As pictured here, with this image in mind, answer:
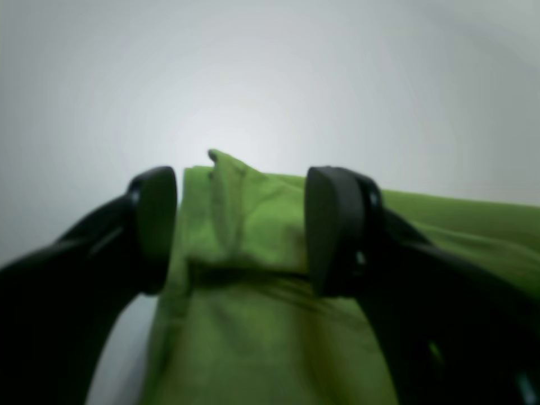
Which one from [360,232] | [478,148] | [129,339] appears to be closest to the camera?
[360,232]

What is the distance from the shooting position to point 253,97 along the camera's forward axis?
201 millimetres

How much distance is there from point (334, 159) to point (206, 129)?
0.264 feet

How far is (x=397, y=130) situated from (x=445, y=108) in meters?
0.04

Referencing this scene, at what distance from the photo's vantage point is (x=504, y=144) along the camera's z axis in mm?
199

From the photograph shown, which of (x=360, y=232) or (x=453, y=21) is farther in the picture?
(x=453, y=21)

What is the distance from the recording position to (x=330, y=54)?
21.7cm

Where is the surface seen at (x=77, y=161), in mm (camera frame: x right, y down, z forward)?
(-117, -25, 177)

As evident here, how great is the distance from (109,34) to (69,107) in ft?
0.22

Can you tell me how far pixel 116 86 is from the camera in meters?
0.20

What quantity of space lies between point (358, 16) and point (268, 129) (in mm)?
119

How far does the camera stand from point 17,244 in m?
0.16

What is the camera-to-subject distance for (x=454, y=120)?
0.20m

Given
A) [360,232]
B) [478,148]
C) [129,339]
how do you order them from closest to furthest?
[360,232], [129,339], [478,148]

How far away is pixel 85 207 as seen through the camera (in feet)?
0.55

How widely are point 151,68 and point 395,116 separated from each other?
0.541ft

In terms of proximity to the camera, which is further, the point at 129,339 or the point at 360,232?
the point at 129,339

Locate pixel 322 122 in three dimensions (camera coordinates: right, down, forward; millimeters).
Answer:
(32, -50, 197)

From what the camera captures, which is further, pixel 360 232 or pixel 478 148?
pixel 478 148

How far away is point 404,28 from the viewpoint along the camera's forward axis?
0.751 ft

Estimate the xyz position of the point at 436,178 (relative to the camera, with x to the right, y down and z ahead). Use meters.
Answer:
(0.097, -0.014, 0.188)

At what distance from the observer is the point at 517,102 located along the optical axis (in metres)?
0.21

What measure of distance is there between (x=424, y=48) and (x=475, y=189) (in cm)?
10.7
